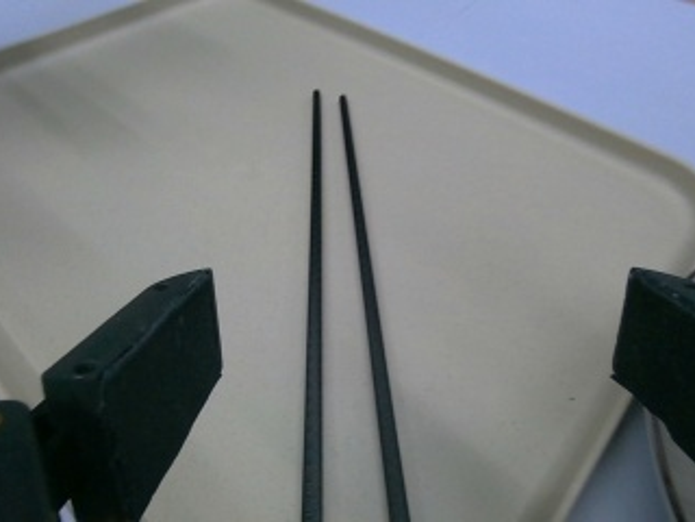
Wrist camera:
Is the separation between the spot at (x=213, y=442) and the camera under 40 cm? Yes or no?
Yes

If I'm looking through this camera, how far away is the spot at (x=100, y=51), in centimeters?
32 cm or so.

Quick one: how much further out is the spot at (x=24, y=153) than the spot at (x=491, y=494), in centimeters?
My estimate is 11 cm.

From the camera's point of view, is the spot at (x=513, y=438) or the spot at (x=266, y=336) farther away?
Looks like the spot at (x=266, y=336).

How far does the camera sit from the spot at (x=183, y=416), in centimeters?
I'd estimate 8 cm.

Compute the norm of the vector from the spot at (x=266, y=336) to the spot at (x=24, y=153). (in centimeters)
About 18 cm, straight-line.

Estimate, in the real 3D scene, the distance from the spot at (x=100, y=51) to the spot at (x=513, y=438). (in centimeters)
My estimate is 34 cm.

